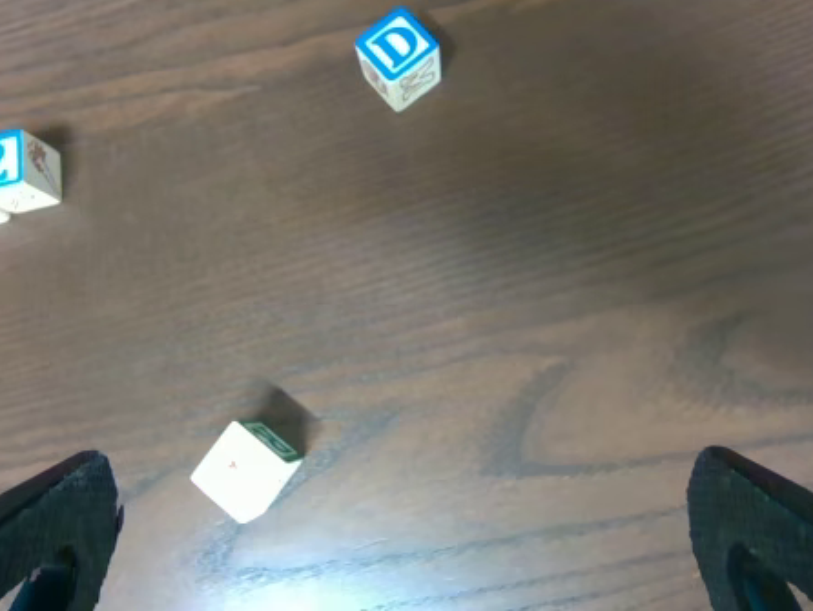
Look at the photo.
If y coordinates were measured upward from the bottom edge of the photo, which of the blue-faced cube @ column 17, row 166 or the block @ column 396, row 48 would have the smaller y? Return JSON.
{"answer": "the blue-faced cube"}
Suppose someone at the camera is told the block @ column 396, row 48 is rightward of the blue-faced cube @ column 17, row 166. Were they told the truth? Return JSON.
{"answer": "yes"}
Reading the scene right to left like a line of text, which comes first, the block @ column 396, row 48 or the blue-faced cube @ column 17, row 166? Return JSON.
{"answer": "the block"}
